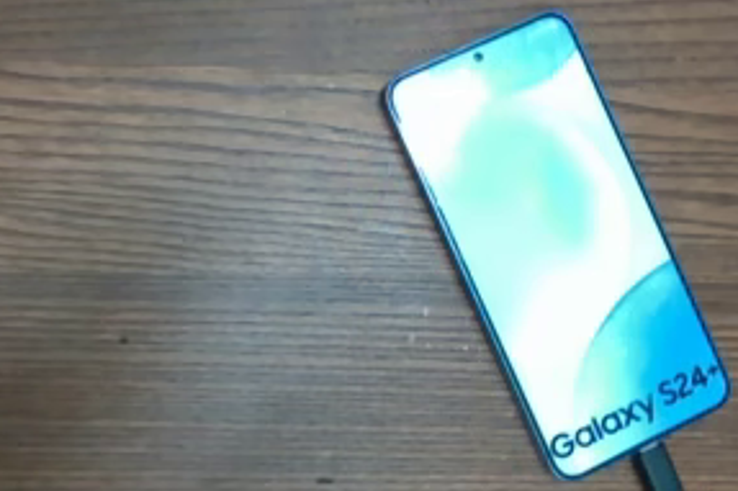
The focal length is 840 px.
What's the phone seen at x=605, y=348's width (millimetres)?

That'd be about 76 mm.

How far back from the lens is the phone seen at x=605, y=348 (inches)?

11.8 in or so.

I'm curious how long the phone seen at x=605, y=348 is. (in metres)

My estimate is 0.156 m.

